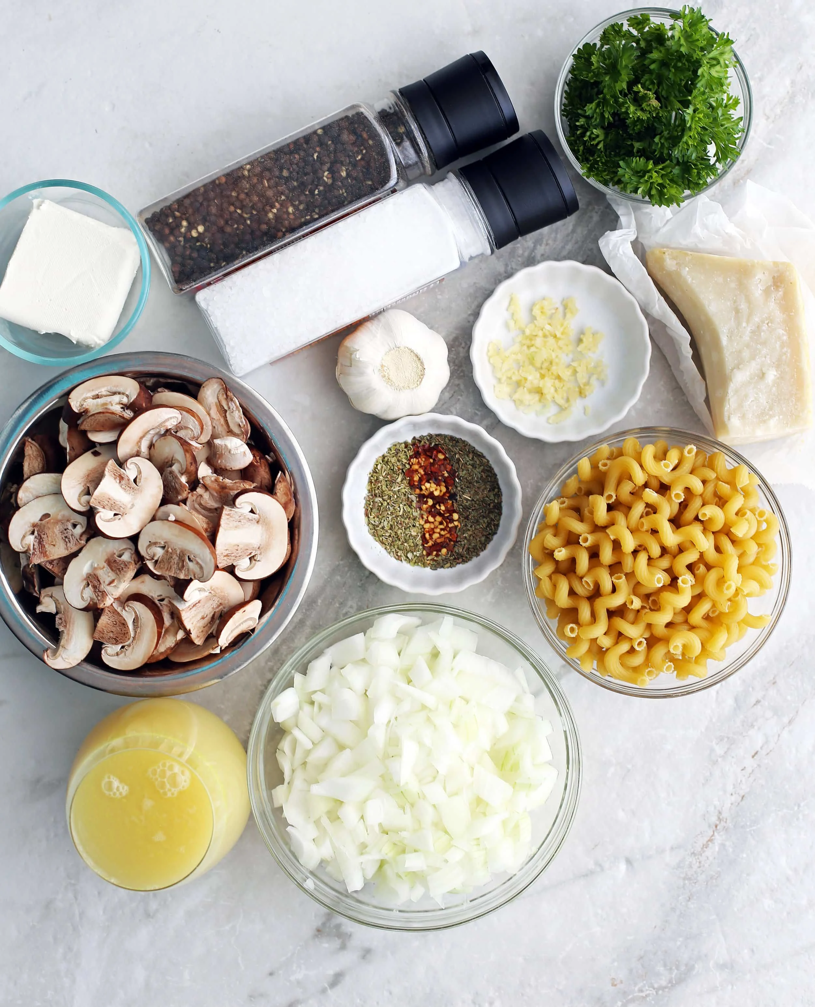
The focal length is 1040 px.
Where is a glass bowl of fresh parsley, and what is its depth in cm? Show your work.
Pixel: (654, 105)
Edge pixels: (598, 187), (708, 20)
Apparent span = sqrt((708 - 598)^2 + (187 - 20)^2) = 200 px
True span: about 9.8 cm
Distance = focal length * true span / apparent span = 1040 * 9.8 / 200 = 51.0 cm
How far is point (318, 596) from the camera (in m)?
0.555
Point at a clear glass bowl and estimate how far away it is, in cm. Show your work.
Pixel: (426, 907)
Edge pixels: (263, 835), (574, 732)
Apparent span = sqrt((574 - 263)^2 + (835 - 732)^2) = 328 px
True span: about 16.4 cm
Distance = focal length * true span / apparent span = 1040 * 16.4 / 328 = 52.0 cm
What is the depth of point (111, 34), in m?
0.539
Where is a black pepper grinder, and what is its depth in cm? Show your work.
Pixel: (325, 173)
Edge pixels: (153, 252), (504, 89)
Apparent span = sqrt((504 - 153)^2 + (252 - 89)^2) = 387 px
True span: about 18.7 cm
Distance = focal length * true span / apparent span = 1040 * 18.7 / 387 = 50.3 cm
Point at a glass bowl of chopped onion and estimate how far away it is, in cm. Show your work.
Pixel: (414, 766)
Edge pixels: (251, 787), (577, 745)
Apparent span = sqrt((577 - 251)^2 + (787 - 745)^2) = 329 px
True span: about 15.7 cm
Distance = focal length * true span / apparent span = 1040 * 15.7 / 329 = 49.6 cm
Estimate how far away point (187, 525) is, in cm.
45.4
